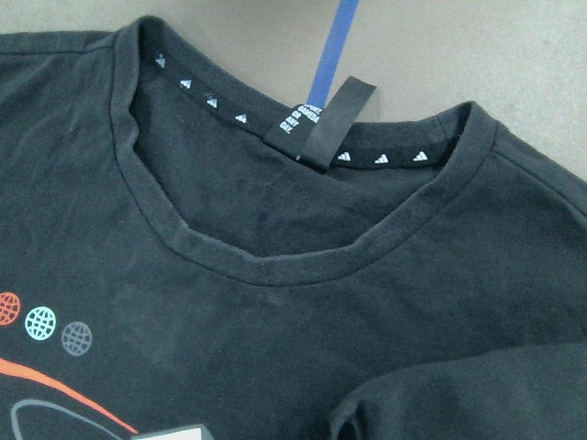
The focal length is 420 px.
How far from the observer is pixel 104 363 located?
223 mm

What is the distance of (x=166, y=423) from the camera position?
0.707 ft

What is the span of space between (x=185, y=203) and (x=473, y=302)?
15.5 centimetres

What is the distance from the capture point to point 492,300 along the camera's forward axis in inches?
8.02

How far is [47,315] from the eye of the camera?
0.230m

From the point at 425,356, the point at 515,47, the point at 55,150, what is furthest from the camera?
the point at 55,150

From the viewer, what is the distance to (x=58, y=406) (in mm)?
224

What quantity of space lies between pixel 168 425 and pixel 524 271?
192 mm

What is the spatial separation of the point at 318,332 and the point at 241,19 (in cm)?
17.9

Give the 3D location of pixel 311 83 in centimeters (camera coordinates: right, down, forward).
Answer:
(0.9, -7.4, 23.4)

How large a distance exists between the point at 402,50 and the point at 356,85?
32 mm

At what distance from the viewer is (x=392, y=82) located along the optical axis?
228 mm

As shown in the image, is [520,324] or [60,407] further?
[60,407]

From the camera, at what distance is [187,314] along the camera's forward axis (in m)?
0.220

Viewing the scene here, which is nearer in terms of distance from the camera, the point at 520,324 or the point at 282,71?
the point at 520,324

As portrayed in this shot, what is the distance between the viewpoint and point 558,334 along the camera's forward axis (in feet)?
0.648

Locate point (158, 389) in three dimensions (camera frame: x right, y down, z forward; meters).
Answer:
(-0.070, 0.088, 0.218)

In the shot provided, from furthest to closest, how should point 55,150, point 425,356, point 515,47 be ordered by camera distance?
1. point 55,150
2. point 515,47
3. point 425,356

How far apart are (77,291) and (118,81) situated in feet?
0.391

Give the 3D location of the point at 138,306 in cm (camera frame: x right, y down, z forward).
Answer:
(-8.3, 4.7, 22.5)

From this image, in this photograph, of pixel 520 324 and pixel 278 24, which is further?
pixel 278 24

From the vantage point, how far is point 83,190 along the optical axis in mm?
237

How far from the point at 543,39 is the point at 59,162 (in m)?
0.272
